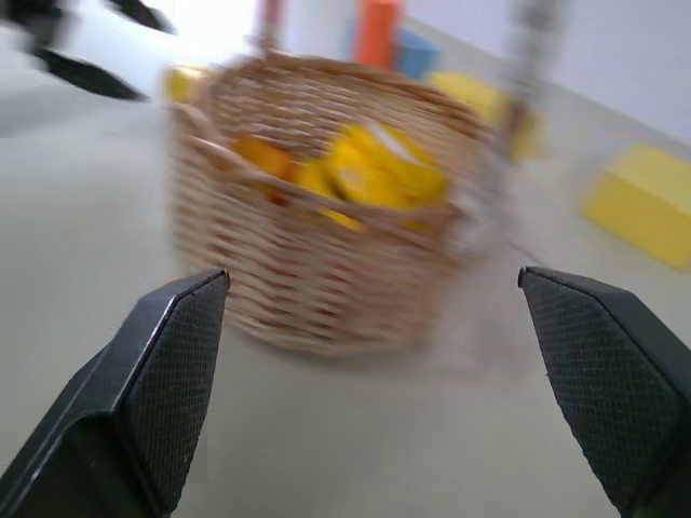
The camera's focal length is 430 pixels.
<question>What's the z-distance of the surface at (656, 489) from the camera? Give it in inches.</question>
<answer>2.4 in</answer>
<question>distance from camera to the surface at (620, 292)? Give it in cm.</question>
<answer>7.5 cm</answer>
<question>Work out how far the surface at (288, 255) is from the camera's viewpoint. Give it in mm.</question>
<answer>173 mm</answer>
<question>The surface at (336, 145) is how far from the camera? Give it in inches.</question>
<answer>11.5 in</answer>
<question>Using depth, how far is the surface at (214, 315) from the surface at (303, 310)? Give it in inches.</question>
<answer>3.9 in</answer>
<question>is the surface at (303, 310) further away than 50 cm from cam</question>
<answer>no</answer>
